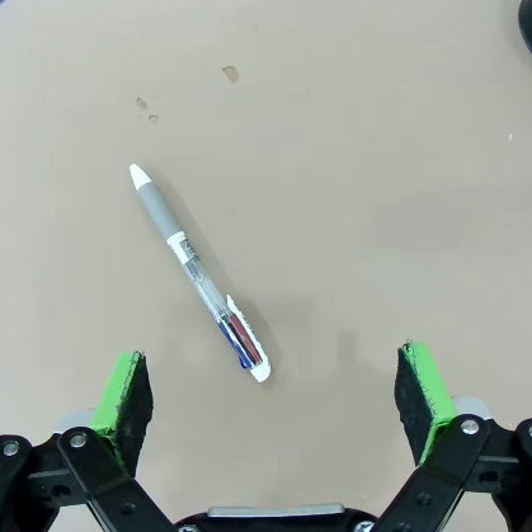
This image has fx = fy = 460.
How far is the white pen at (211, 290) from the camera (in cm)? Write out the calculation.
Real span ~ 14.0 cm
Edge pixels: (135, 164), (266, 380)
Span in pixels = sqrt((266 - 135)**2 + (380 - 164)**2) = 253 px
Distance from the camera = focal length * real span / span in pixels = 460 * 14.0 / 253 = 25.5 cm
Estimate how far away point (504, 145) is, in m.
0.235
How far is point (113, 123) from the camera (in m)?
0.270
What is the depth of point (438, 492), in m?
0.075
